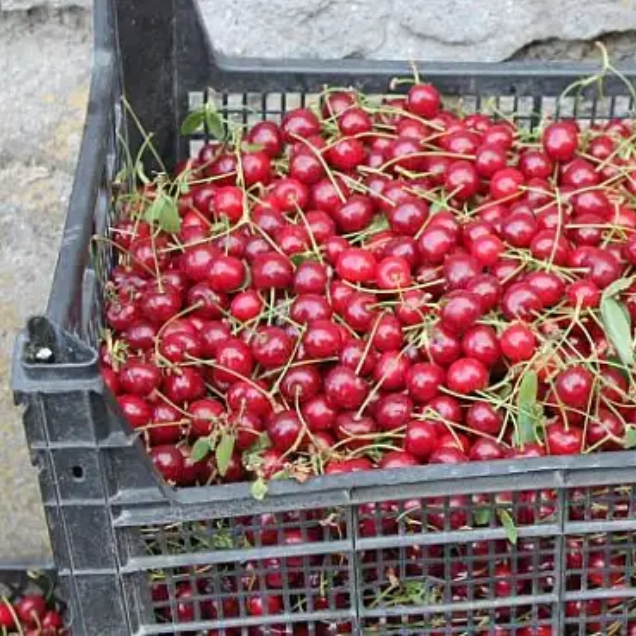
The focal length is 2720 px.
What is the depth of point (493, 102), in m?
1.579
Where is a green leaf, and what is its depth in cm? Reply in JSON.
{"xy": [526, 409], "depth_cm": 136.2}
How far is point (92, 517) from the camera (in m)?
1.278
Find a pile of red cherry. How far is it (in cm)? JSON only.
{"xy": [531, 290], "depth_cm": 141.1}
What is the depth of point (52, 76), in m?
1.692
